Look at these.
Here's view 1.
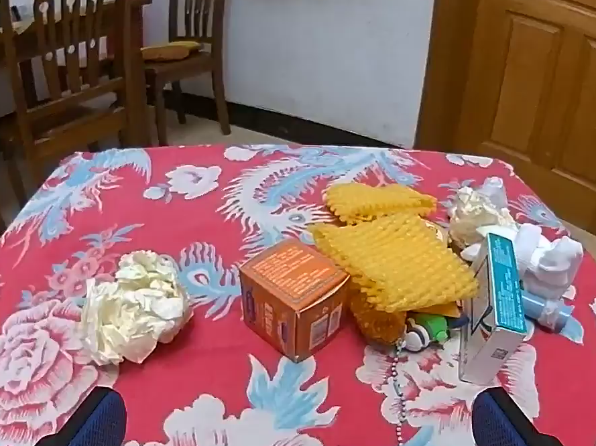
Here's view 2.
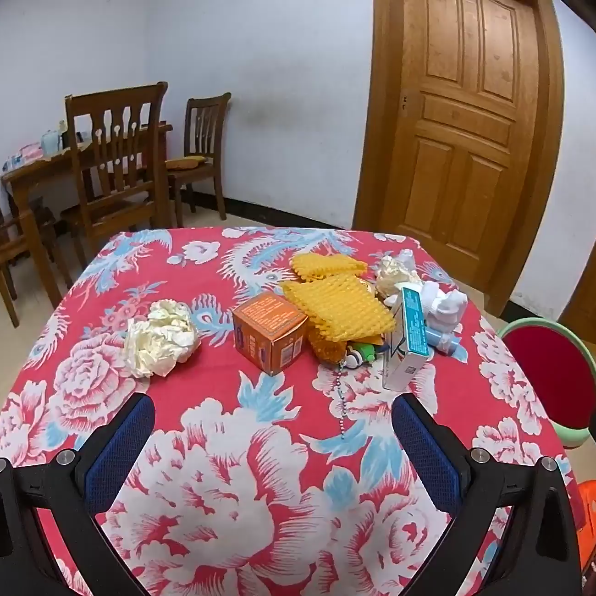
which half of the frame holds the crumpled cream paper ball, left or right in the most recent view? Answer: left
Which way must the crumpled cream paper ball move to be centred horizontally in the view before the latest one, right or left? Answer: right
